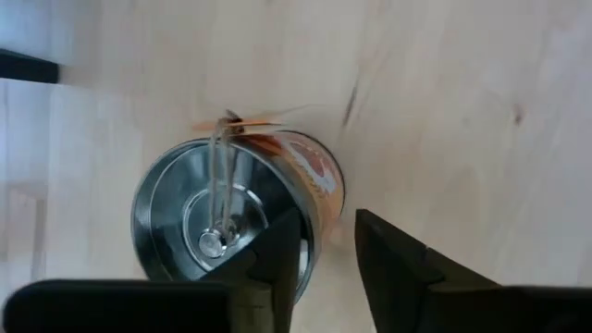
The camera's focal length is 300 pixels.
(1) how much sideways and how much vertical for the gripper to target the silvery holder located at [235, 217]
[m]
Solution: Left: 0.034 m; up: 0.001 m
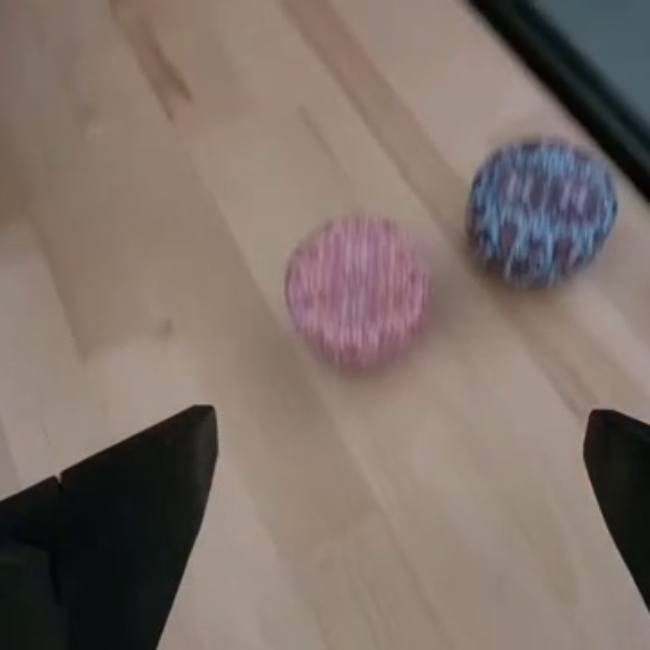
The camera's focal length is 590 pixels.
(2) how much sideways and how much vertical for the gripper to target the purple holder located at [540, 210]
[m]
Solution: Right: 0.072 m; up: 0.019 m
